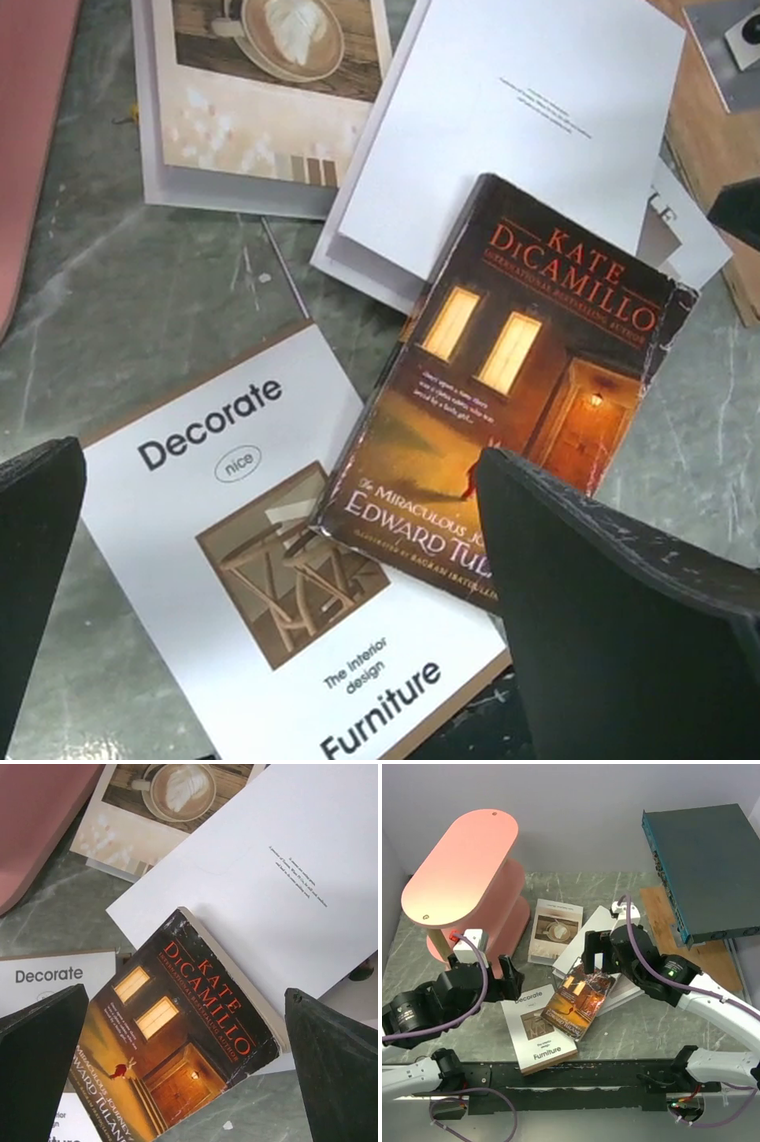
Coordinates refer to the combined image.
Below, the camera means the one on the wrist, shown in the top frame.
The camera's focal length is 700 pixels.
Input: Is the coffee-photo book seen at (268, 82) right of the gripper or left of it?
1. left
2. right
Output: 1
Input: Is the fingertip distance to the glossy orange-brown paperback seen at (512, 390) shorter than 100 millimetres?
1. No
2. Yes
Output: 1
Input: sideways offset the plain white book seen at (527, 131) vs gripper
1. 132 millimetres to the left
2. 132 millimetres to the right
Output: 2
